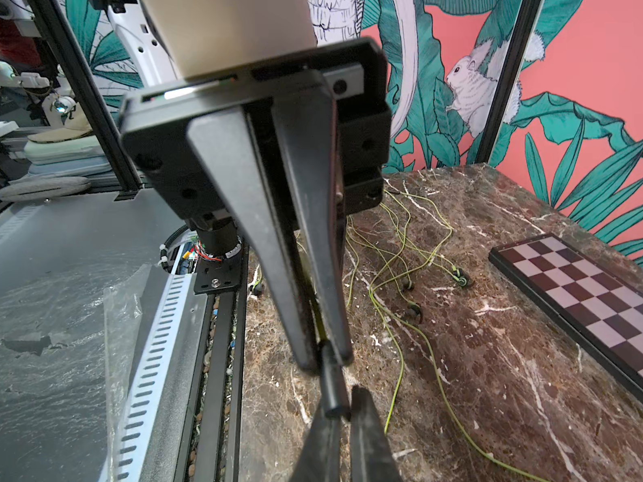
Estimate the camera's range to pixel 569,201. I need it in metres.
0.602 m or so.
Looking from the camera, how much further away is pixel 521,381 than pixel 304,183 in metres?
Around 0.234 m, I think.
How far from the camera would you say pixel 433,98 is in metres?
It's 0.731 m away.
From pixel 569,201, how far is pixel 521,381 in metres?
They're about 0.508 m apart.
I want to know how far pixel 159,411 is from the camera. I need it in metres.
About 0.323 m from the camera.
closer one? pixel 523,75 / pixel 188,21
Should be pixel 188,21.
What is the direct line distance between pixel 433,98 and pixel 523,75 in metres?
Straight line: 0.236 m.
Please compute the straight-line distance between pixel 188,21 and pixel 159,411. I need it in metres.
Roughly 0.365 m in a straight line.
